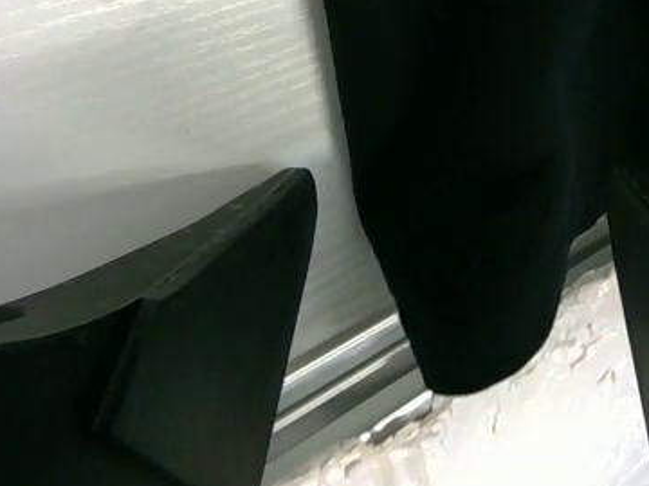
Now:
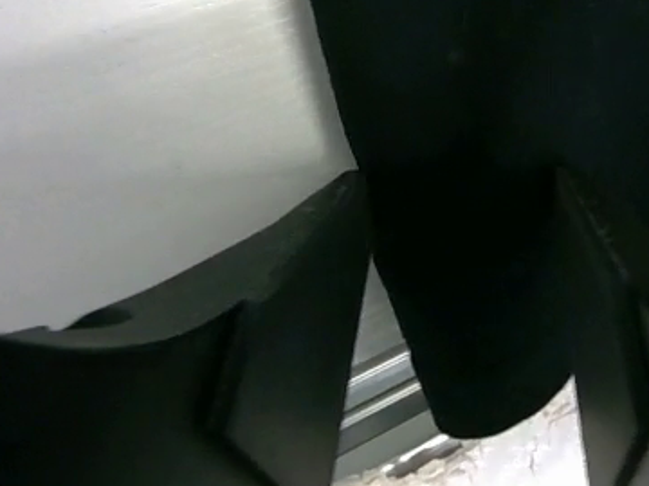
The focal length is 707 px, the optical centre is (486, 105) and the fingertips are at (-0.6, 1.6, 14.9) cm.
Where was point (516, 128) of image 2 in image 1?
[492, 93]
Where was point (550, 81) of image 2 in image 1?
[520, 49]
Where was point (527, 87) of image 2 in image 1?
[502, 54]
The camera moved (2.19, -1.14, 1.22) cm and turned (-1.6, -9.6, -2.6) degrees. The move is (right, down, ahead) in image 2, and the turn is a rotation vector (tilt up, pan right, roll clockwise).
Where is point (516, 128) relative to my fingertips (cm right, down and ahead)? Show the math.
Same point in image 1: (492, 93)
Lens distortion: small
With the camera's turn undone = (492, 93) rotated by (1.6, 9.6, 2.6) degrees = (613, 76)
Parallax in x = 613 − 516 = 97 px
Pixels from centre = 613 − 486 = 127 px
Depth = (focal length × move right − pixels from centre × move ahead) / parallax = (707 × 2.19 − 127 × 1.22) / 97 = (1548.33 − 154.94) / 97 = 1393.39 / 97 = 14.4 cm
Right of the camera = (x − centre x) × depth / focal length = (516 − 486) × 14.4 / 707 = 0.6 cm
Down from the camera = (y − centre y) × depth / focal length = (128 − 105) × 14.4 / 707 = 0.5 cm
Offset = (right, down, depth) − fingertips = (0.6, 0.5, 14.4) − (-0.6, 1.6, 14.9) = (1.2, -1.1, -0.5) cm
Between the fingers? maybe
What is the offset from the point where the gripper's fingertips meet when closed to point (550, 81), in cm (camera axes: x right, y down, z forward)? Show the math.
Same point in image 1: (520, 49)
Lens distortion: small
With the camera's turn undone = (520, 49) rotated by (1.6, 9.6, 2.6) degrees = (644, 32)
Parallax in x = 644 − 550 = 94 px
Pixels from centre = 644 − 486 = 158 px
Depth = (focal length × move right − pixels from centre × move ahead) / parallax = (707 × 2.19 − 158 × 1.22) / 94 = (1548.33 − 192.76) / 94 = 1355.57 / 94 = 14.4 cm
Right of the camera = (x − centre x) × depth / focal length = (550 − 486) × 14.4 / 707 = 1.3 cm
Down from the camera = (y − centre y) × depth / focal length = (81 − 105) × 14.4 / 707 = -0.5 cm
Offset = (right, down, depth) − fingertips = (1.3, -0.5, 14.4) − (-0.6, 1.6, 14.9) = (1.9, -2.1, -0.5) cm
Between the fingers? maybe
